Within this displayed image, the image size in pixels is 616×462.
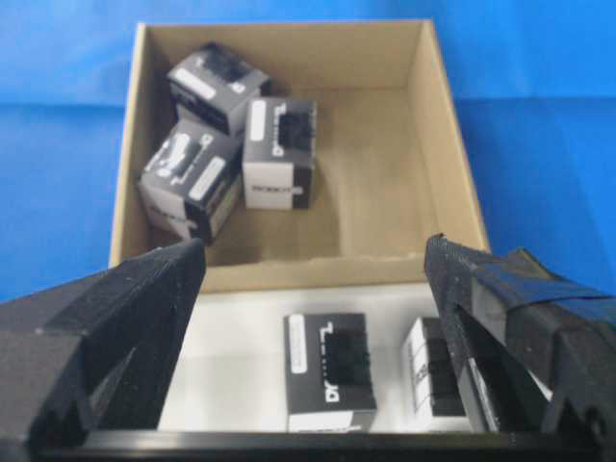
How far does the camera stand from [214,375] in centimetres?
38.5

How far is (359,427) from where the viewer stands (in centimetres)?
34.1

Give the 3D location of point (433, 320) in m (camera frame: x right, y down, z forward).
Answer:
(0.073, 0.045, 0.352)

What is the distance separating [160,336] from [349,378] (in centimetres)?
21.5

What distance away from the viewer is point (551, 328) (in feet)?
0.306

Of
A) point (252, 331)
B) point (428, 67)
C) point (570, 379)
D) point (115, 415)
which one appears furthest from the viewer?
point (428, 67)

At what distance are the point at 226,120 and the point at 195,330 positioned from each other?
152 millimetres

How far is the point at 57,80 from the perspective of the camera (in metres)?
0.512

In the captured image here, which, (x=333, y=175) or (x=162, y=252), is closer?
(x=162, y=252)

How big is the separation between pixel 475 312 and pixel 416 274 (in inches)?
9.96

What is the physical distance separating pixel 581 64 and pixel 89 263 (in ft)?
1.447

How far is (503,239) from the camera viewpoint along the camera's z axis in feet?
1.484

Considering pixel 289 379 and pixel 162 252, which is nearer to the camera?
pixel 162 252

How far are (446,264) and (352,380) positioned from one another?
0.202 meters

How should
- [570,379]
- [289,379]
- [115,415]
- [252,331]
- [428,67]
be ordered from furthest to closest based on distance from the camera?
[428,67]
[252,331]
[289,379]
[115,415]
[570,379]

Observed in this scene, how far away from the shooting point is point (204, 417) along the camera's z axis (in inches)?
14.64

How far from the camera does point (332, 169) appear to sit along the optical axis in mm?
478

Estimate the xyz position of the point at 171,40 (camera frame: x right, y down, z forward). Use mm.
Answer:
(-98, -148, 464)

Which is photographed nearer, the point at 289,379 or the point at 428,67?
the point at 289,379

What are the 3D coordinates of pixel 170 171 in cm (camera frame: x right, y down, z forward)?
(-8.7, -4.4, 40.6)

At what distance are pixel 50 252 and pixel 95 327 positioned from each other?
1.206 ft

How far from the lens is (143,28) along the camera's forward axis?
1.456 feet

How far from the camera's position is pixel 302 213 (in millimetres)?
457
